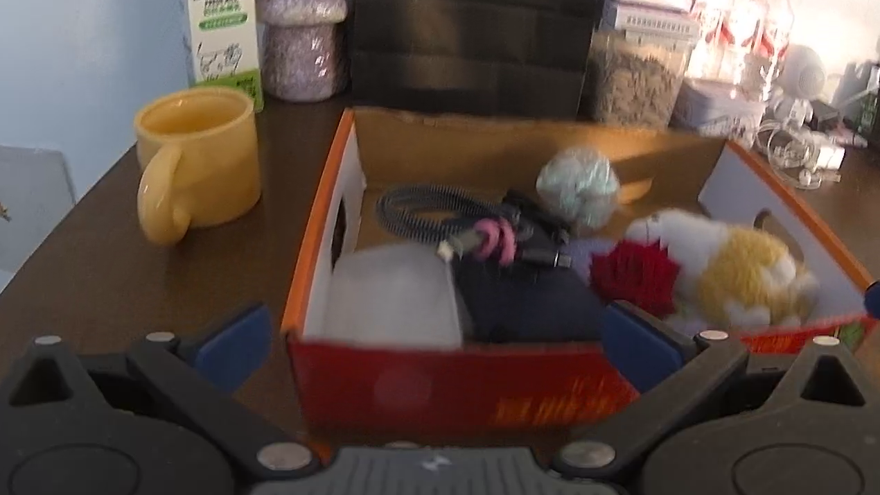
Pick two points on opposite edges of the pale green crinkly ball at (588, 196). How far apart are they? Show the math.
Physical span ≈ 6.2 cm
Opposite edges: (551, 159), (610, 217)
Apparent span = √((610 − 551)² + (217 − 159)²) = 83 px
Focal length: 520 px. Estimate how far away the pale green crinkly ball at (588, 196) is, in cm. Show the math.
Distance = focal length × physical span ÷ apparent span = 520 × 6.2 ÷ 83 = 38.8 cm
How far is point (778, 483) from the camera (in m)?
0.04
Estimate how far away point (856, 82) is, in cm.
63.7
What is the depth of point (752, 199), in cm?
36.1
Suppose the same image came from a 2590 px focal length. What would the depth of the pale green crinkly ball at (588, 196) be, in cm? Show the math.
Distance = focal length × physical span ÷ apparent span = 2590 × 6.2 ÷ 83 = 193.5 cm
